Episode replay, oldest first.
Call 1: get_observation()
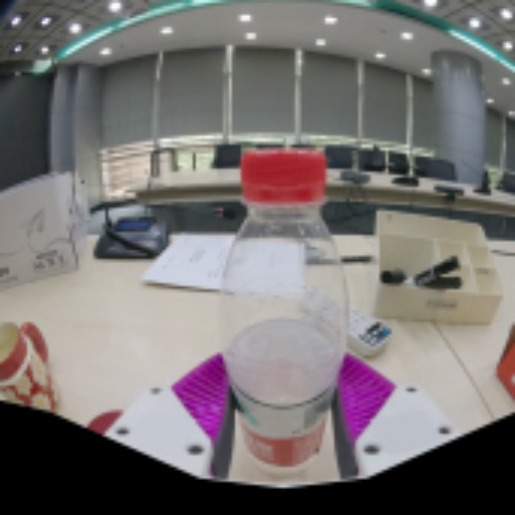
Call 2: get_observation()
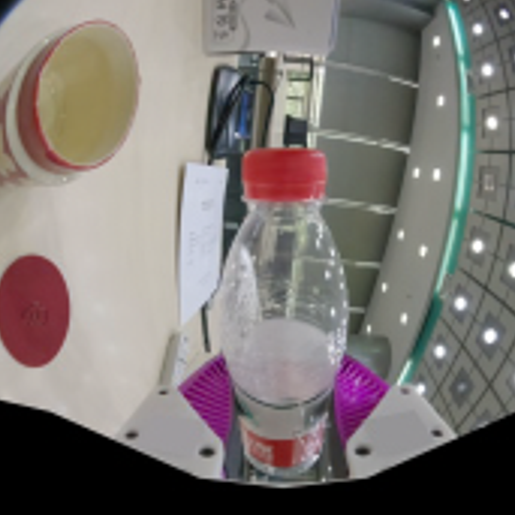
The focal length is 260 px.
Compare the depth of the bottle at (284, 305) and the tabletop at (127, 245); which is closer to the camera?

The bottle.

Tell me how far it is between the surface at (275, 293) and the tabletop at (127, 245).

25.7cm.

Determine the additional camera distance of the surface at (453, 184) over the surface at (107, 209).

244.2cm.

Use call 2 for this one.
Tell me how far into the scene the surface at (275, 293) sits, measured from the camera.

8.6cm.

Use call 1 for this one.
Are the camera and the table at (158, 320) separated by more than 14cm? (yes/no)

Yes.

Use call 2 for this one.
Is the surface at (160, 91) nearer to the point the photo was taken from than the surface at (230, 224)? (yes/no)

Yes.

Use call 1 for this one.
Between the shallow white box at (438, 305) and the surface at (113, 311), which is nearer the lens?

The shallow white box at (438, 305).

